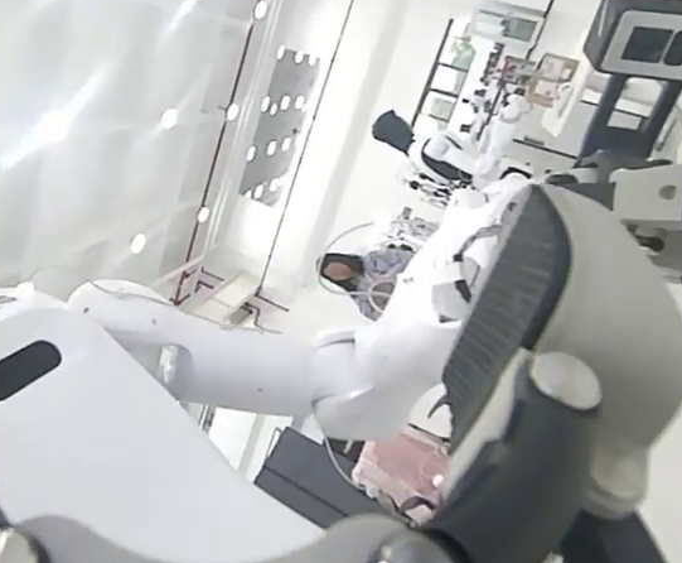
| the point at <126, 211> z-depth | 673.0 centimeters. |
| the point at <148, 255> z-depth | 744.8 centimeters. |
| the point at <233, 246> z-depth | 847.0 centimeters. |
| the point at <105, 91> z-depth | 545.3 centimeters. |
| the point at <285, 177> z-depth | 811.2 centimeters. |
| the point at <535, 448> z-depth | 8.8 centimeters. |
